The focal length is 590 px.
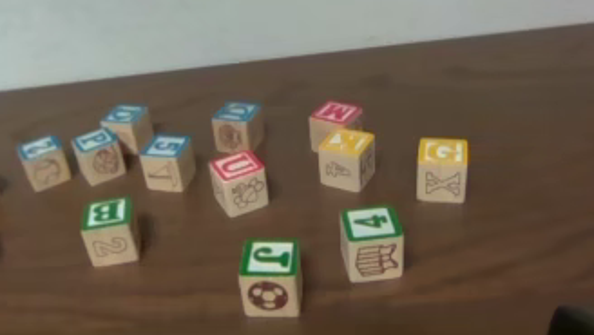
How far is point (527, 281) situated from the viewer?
334 millimetres

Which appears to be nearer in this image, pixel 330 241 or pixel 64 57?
pixel 330 241

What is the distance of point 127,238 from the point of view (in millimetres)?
355

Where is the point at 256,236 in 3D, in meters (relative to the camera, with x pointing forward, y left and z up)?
(0.380, 0.027, -0.044)

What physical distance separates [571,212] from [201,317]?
0.234m

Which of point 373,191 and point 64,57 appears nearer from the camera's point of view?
point 373,191

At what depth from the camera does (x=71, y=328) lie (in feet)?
1.057

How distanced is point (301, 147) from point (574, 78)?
24.9 cm

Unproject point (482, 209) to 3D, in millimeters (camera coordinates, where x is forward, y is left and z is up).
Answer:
(387, -116, -26)

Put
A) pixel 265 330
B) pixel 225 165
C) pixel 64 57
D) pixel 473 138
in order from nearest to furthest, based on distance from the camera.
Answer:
pixel 265 330
pixel 225 165
pixel 473 138
pixel 64 57

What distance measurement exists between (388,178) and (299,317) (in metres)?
0.140

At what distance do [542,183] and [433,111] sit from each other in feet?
0.396

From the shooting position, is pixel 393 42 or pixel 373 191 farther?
pixel 393 42

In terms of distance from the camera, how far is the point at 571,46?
0.582 m

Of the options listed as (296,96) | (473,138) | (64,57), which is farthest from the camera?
(64,57)

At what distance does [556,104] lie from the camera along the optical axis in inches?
19.47

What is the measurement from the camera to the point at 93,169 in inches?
17.10

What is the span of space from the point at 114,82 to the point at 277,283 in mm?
380

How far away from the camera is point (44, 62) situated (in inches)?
23.75

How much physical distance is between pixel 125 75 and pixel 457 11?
35.1cm

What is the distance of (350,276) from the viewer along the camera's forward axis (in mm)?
340

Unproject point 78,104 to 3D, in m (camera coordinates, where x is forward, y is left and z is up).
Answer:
(0.566, 0.219, 0.063)

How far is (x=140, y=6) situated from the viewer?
57.9cm
